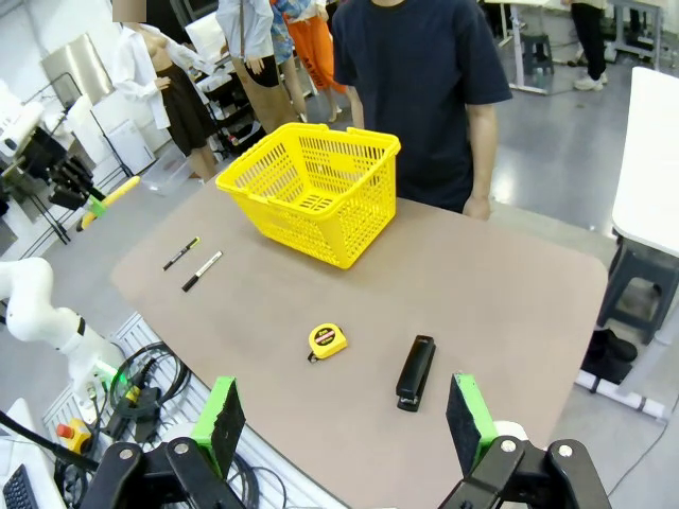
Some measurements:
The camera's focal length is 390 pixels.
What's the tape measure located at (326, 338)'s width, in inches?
2.4 inches

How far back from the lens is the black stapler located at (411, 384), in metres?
0.544 metres

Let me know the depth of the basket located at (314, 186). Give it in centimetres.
99.1 centimetres

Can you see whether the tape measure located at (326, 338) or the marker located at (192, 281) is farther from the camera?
the marker

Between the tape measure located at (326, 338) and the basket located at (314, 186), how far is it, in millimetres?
466 millimetres

